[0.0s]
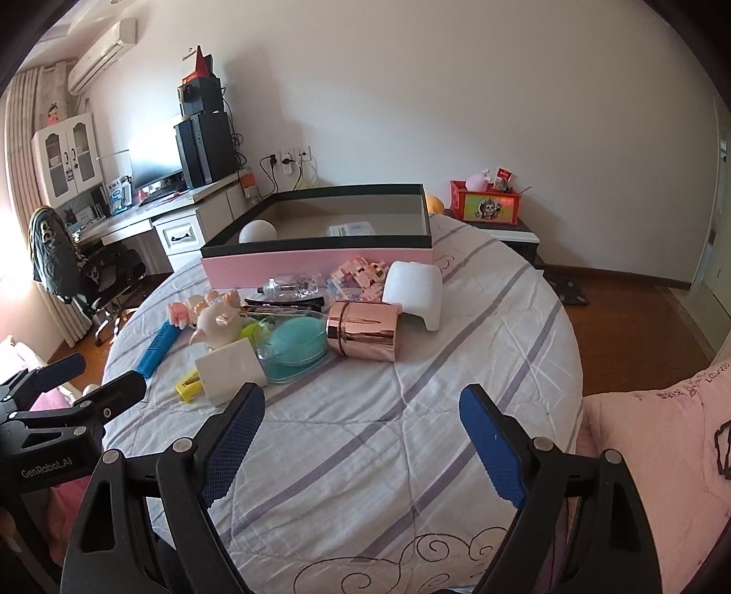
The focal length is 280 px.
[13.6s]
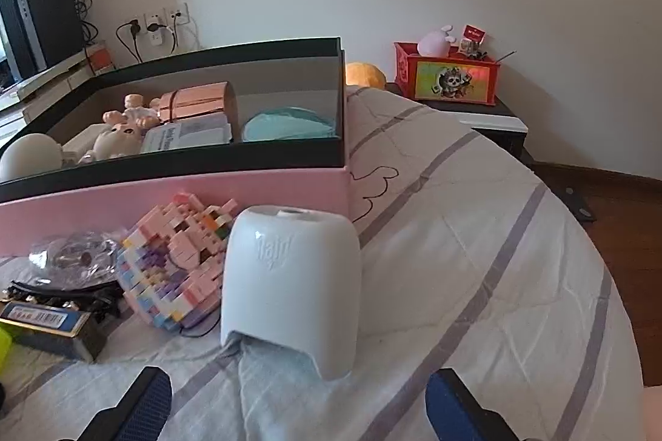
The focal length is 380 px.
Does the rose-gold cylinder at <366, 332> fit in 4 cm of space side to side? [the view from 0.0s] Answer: no
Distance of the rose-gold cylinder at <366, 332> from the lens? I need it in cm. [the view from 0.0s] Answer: 20.5
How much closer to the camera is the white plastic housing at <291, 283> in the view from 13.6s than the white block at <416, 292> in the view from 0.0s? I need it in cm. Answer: 10.9
